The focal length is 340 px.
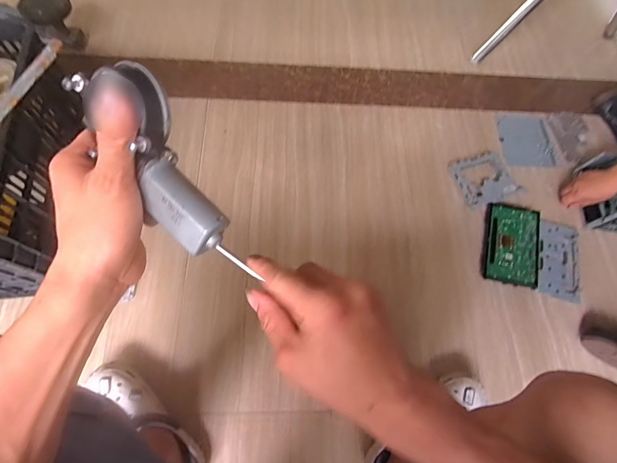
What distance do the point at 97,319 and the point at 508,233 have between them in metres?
0.85

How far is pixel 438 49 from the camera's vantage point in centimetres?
104.5

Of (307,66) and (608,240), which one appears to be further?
(307,66)

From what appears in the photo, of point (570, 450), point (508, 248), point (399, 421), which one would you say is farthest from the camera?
point (508, 248)

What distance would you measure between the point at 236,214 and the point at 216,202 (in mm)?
60

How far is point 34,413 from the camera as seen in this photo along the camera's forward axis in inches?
8.81

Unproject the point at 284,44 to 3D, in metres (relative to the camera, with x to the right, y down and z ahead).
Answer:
(-0.074, -0.579, 1.049)

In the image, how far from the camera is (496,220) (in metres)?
0.83

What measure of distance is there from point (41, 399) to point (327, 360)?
0.634ft

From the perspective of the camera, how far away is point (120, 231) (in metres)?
0.23

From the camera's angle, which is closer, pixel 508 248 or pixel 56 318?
pixel 56 318

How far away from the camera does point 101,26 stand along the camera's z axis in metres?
1.03

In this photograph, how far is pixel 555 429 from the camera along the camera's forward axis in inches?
11.09

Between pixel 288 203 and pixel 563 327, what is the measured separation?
2.247ft

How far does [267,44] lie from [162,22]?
33.1 centimetres

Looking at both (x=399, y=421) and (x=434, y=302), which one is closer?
(x=399, y=421)

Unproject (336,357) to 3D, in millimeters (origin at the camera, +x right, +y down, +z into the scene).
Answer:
(18, 79, 212)

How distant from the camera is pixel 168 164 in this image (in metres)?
0.25

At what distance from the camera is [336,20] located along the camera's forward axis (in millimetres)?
1111

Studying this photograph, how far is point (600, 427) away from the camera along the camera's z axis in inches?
10.54

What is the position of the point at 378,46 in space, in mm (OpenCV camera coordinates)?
(219, -579, 1058)

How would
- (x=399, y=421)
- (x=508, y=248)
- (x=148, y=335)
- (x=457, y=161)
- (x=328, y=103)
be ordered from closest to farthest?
(x=399, y=421), (x=148, y=335), (x=508, y=248), (x=457, y=161), (x=328, y=103)

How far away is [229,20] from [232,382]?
1035 millimetres
